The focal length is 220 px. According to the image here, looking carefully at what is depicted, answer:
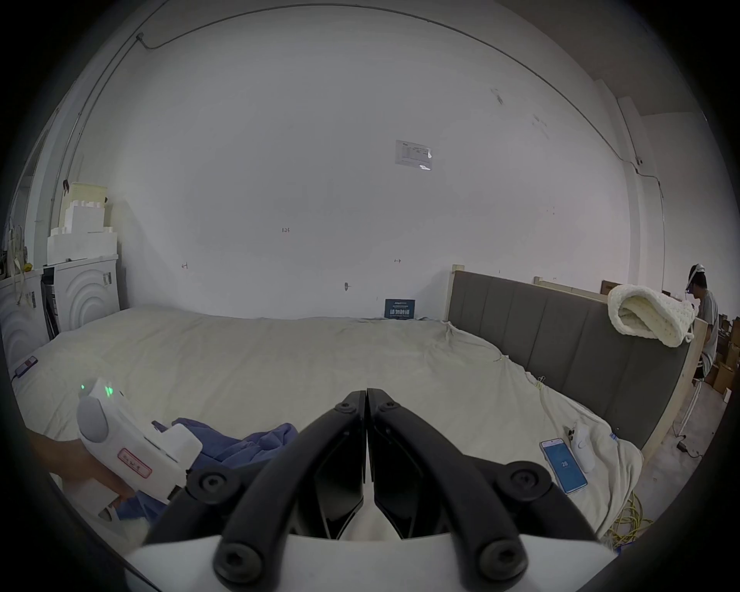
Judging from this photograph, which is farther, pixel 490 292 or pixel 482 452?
pixel 490 292

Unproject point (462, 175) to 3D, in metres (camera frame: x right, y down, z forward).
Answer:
(0.568, -0.746, 1.148)

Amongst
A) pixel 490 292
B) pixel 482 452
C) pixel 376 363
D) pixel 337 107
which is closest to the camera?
pixel 482 452

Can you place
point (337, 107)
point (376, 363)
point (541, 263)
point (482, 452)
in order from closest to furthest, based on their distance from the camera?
1. point (482, 452)
2. point (376, 363)
3. point (337, 107)
4. point (541, 263)

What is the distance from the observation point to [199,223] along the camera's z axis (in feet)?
3.107

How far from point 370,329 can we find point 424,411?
564mm

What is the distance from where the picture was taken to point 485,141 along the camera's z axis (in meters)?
1.117

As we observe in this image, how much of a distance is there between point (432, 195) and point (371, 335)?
85.9 centimetres

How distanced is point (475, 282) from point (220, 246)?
4.342ft

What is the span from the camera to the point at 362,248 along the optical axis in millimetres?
1144

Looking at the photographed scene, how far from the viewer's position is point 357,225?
3.656ft

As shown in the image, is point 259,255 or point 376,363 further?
point 259,255

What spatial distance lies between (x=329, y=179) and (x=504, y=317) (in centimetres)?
105.2

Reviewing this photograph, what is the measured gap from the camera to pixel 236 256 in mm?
1028

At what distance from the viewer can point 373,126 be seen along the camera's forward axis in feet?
3.307

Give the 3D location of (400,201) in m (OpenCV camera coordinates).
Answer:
(0.164, -0.521, 1.127)

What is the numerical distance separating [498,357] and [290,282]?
1.021 metres

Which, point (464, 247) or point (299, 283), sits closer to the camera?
point (299, 283)

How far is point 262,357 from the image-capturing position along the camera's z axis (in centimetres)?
64.0

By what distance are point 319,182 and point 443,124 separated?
34.56 inches

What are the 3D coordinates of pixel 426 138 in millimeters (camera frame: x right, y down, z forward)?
(334, -951, 1067)

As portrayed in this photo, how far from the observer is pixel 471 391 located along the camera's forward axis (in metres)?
0.521

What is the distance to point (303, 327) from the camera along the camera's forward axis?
96.4 centimetres
